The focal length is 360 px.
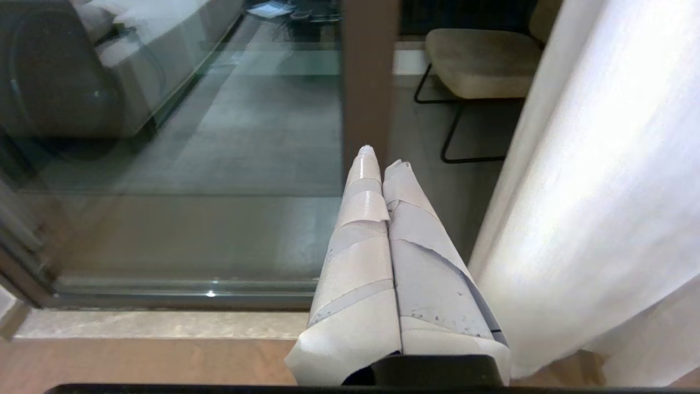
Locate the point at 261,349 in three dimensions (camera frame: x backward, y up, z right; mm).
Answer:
(-984, -408, -245)

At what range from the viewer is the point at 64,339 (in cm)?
100.8

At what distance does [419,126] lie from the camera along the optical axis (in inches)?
71.51

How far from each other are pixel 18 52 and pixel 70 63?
3.16 inches

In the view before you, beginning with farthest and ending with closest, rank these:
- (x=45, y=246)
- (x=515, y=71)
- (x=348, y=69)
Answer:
1. (x=515, y=71)
2. (x=45, y=246)
3. (x=348, y=69)

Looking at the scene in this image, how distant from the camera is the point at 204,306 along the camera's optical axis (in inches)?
41.36

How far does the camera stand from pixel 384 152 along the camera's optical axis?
0.677 metres

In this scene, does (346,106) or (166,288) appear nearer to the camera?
(346,106)

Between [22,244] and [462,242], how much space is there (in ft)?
4.308

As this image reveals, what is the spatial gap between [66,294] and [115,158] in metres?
0.575

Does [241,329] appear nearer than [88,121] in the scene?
No

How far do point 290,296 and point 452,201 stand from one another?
77.5 centimetres

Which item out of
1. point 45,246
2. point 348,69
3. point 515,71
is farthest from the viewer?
point 515,71

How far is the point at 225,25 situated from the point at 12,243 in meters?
0.829

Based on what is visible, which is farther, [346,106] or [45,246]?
[45,246]

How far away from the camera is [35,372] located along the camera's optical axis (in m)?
0.949

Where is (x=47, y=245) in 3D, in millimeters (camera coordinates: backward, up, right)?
(-913, -111, -786)

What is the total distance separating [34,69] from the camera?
2.004 ft

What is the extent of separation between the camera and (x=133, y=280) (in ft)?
3.439

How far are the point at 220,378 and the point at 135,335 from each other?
0.991 ft

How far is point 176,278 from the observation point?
1.052 meters

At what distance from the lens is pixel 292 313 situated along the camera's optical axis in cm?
104.9

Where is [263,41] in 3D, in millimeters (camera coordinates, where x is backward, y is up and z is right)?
(-574, 263, -140)
